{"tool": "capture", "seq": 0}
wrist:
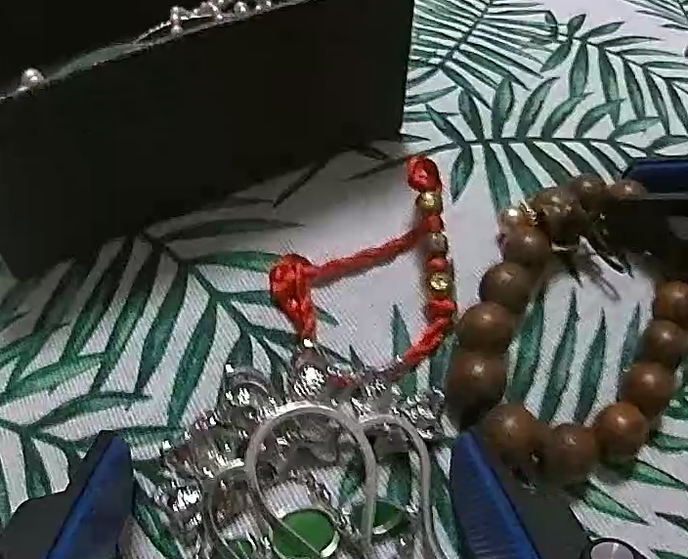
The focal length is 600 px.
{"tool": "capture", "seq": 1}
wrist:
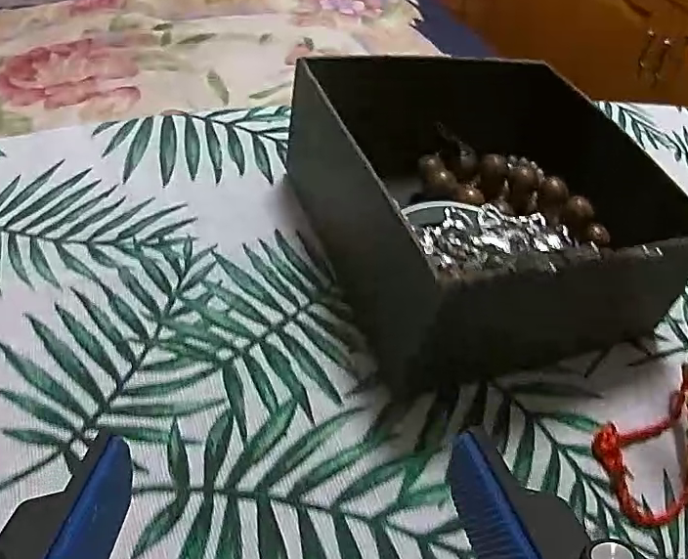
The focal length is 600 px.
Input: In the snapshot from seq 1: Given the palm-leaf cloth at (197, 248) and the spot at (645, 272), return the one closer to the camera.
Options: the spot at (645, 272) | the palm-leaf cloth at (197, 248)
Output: the spot at (645, 272)
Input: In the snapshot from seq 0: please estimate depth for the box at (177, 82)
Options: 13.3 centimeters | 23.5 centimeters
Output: 13.3 centimeters
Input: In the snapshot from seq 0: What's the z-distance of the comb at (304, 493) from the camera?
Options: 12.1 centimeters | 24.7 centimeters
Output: 12.1 centimeters
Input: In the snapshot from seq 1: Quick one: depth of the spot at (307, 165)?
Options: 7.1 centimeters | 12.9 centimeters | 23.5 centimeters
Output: 23.5 centimeters
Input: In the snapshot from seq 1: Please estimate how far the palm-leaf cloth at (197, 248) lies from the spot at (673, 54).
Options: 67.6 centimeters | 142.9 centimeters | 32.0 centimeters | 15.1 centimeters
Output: 142.9 centimeters
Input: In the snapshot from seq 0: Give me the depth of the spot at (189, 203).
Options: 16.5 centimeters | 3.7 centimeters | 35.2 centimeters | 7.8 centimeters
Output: 16.5 centimeters
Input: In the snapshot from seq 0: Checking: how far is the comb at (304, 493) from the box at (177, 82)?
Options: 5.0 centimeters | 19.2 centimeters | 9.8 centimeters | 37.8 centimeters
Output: 9.8 centimeters
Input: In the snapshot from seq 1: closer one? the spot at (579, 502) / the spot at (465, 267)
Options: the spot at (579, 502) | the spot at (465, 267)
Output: the spot at (579, 502)
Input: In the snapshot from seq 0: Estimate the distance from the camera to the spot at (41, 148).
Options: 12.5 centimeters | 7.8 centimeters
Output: 12.5 centimeters
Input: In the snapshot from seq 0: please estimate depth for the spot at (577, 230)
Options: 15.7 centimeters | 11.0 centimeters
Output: 15.7 centimeters
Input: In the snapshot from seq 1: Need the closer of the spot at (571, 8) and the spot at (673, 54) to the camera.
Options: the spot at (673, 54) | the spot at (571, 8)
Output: the spot at (673, 54)
